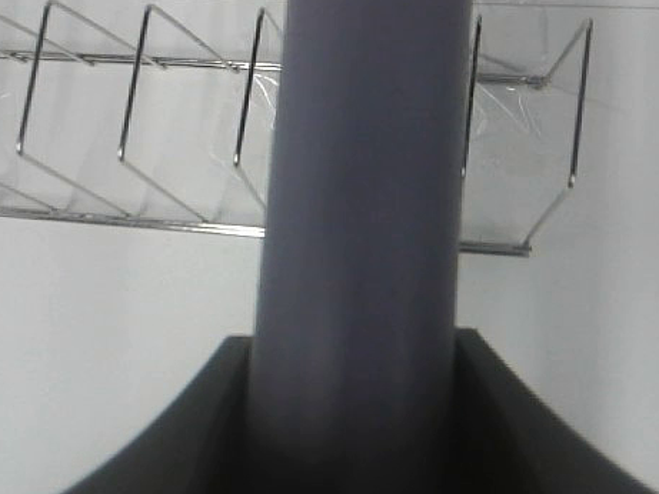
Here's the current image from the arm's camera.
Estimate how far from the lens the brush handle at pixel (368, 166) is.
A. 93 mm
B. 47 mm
A
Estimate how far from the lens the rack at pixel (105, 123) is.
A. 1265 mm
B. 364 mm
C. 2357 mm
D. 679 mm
B
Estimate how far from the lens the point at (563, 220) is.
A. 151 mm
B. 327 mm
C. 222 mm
B
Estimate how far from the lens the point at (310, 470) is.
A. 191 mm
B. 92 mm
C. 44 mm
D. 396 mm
B
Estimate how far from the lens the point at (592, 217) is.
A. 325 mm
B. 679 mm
A
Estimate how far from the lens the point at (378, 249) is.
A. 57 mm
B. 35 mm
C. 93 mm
C
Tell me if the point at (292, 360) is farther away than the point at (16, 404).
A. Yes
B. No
B
